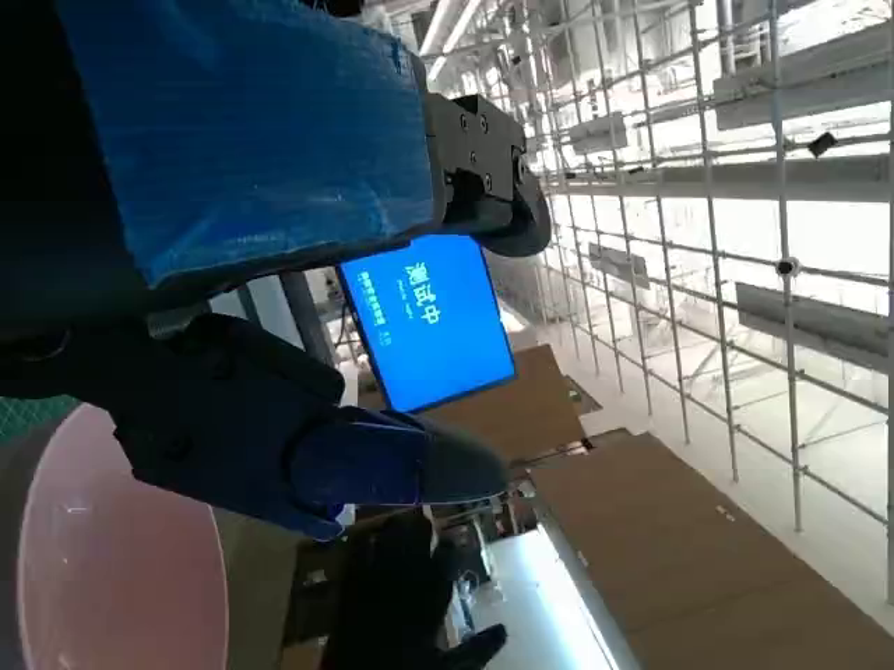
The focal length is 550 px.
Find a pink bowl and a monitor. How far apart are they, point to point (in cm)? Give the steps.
Pink bowl: at (81, 533), depth ~ 30.5 cm
Monitor: at (423, 300), depth ~ 143.4 cm
Gap across the image ~ 25.6 cm
Depth gap = 143.4 - 30.5 = 112.9 cm
Total distance = sqrt(gap across the image**2 + depth gap**2) = sqrt(25.6**2 + 112.9**2) = 115.8 cm
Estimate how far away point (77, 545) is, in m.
0.30
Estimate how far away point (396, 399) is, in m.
1.48
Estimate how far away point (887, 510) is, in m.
2.74
